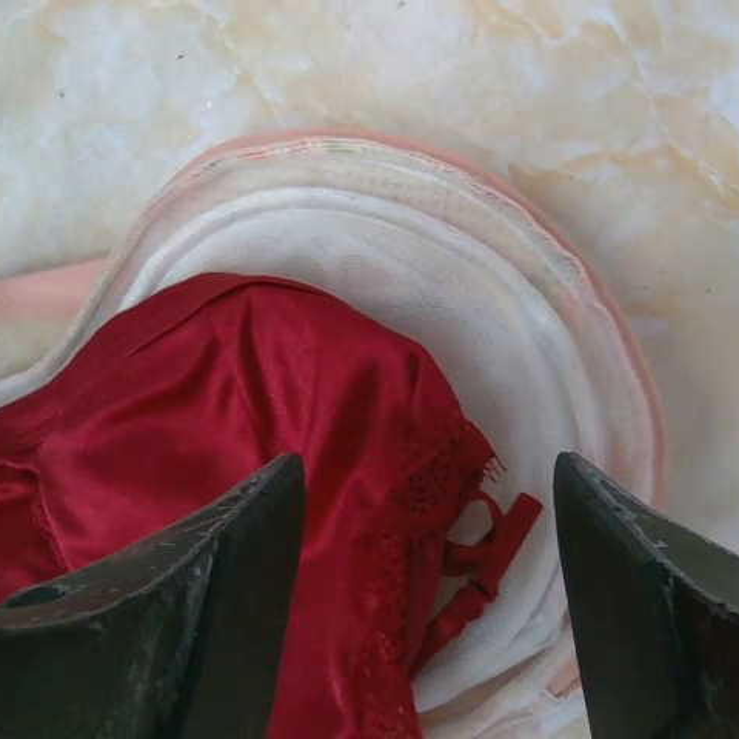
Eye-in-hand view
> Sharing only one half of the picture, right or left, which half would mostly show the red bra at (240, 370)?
Left
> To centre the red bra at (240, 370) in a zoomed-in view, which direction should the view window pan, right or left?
Left
